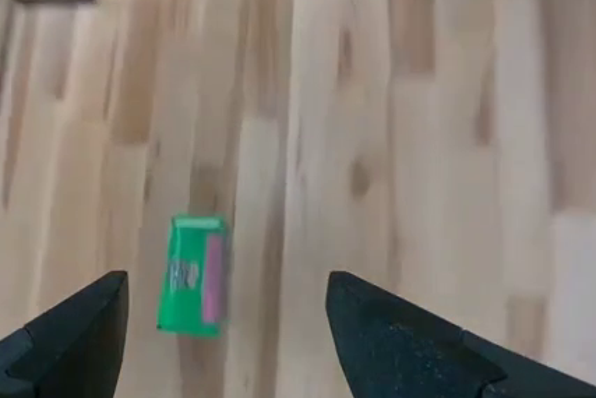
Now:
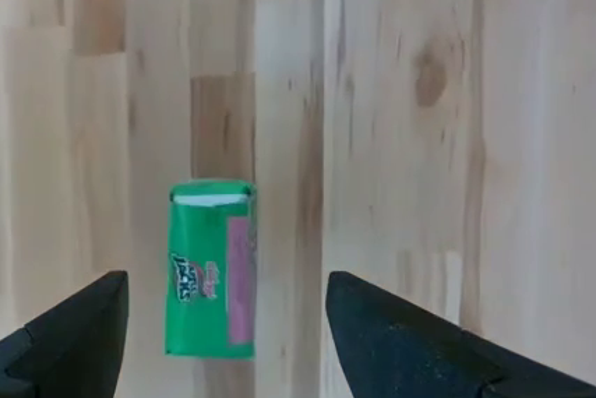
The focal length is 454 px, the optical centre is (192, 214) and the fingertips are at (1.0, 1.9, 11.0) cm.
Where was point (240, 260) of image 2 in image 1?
[215, 264]
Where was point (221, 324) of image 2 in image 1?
[197, 307]
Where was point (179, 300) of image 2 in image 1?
[170, 287]
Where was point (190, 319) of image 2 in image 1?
[176, 301]
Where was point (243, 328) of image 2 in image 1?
[212, 312]
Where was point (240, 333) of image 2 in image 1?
[210, 315]
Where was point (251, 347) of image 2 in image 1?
[219, 332]
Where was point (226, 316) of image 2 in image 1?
[201, 301]
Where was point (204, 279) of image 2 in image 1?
[188, 274]
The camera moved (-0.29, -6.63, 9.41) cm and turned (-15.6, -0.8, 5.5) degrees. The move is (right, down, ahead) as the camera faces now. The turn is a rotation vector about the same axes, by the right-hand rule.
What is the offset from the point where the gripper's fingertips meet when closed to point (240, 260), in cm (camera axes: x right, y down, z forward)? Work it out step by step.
Same point in image 1: (215, 264)
Lens distortion: small
Without the rotation = (215, 264) rotated by (15.6, 0.8, -5.5) degrees = (220, 137)
Shift in y = 137 - 260 = -123 px
Pixels from centre = 137 - 214 = -77 px
Depth = (focal length * move down - pixels from centre * move ahead) / shift = (454 * (-6.63) - (-77) * 9.41) / (-123) = (-3010.02 - (-724.57)) / (-123) = -2285.45 / (-123) = 18.6 cm
Right of the camera = (x - centre x) * depth / focal length = (240 - 192) * 18.6 / 454 = 2.0 cm
Down from the camera = (y - centre y) * depth / focal length = (260 - 214) * 18.6 / 454 = 1.9 cm
From the fingertips = (right, down, depth) - fingertips = (2.0, 1.9, 18.6) - (1.0, 1.9, 11.0) = (1.0, 0.0, 7.6) cm
Between the fingers? no
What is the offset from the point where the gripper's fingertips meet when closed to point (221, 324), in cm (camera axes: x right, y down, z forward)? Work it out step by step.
Same point in image 1: (197, 307)
Lens distortion: small
Without the rotation = (197, 307) rotated by (15.6, 0.8, -5.5) degrees = (206, 181)
Shift in y = 181 - 324 = -143 px
Pixels from centre = 181 - 214 = -33 px
Depth = (focal length * move down - pixels from centre * move ahead) / shift = (454 * (-6.63) - (-33) * 9.41) / (-143) = (-3010.02 - (-310.53)) / (-143) = -2699.49 / (-143) = 18.9 cm
Right of the camera = (x - centre x) * depth / focal length = (221 - 192) * 18.9 / 454 = 1.2 cm
Down from the camera = (y - centre y) * depth / focal length = (324 - 214) * 18.9 / 454 = 4.6 cm
From the fingertips = (right, down, depth) - fingertips = (1.2, 4.6, 18.9) - (1.0, 1.9, 11.0) = (0.2, 2.7, 7.9) cm
Between the fingers? no
